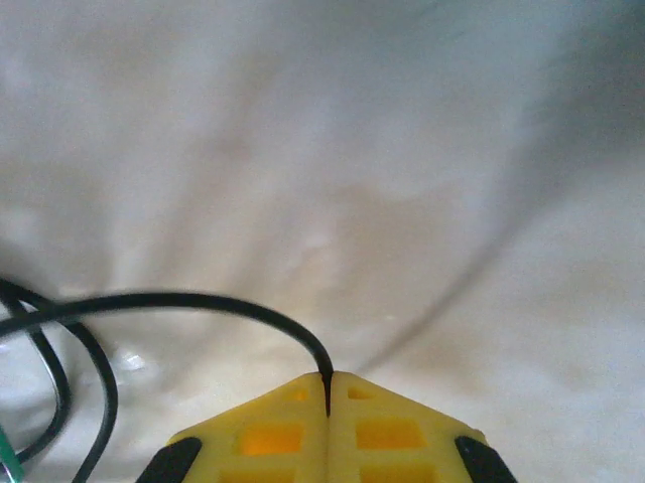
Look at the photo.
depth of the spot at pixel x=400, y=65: 8.7cm.
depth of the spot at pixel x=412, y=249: 10.0cm.
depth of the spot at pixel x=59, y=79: 8.6cm.
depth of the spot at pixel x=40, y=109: 8.8cm.
